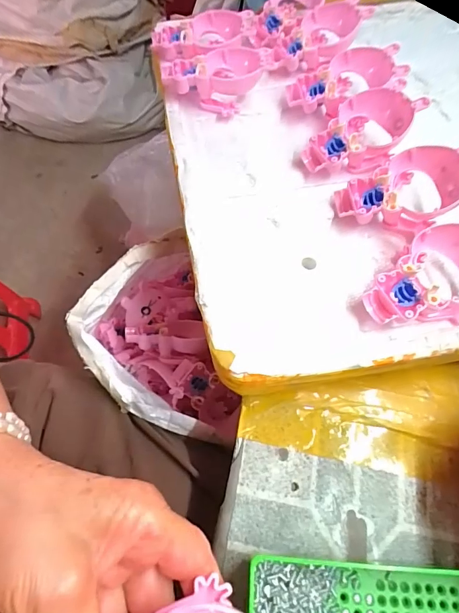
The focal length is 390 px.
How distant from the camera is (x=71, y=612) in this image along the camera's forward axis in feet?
0.46

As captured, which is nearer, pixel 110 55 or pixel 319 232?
pixel 319 232

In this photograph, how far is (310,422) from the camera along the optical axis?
26.8 cm

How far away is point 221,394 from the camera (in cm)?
41.4

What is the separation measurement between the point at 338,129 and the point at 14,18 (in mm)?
1367

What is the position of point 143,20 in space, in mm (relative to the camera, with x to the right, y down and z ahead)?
(-305, -1012, 1365)

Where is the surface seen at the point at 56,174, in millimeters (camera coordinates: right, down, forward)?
(-584, -446, 1304)

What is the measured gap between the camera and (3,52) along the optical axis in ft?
4.06

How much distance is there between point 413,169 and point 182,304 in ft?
0.93

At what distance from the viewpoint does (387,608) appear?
214 mm

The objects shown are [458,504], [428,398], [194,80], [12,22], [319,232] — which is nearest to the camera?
[458,504]

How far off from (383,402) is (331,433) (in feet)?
0.15

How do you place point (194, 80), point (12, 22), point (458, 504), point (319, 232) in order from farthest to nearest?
point (12, 22) > point (194, 80) > point (319, 232) > point (458, 504)

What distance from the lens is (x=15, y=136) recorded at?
138.6 centimetres

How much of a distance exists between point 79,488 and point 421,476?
215 millimetres

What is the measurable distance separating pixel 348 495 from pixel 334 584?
4.9 cm

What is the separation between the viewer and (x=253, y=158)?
13.61 inches

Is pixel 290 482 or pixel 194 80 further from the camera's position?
pixel 194 80

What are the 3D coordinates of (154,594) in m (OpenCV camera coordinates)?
(-0.036, 0.139, 0.186)

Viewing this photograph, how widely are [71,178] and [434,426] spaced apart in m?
1.33

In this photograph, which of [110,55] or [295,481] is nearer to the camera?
[295,481]

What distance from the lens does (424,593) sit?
21.9 cm

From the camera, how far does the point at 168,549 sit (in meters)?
0.18
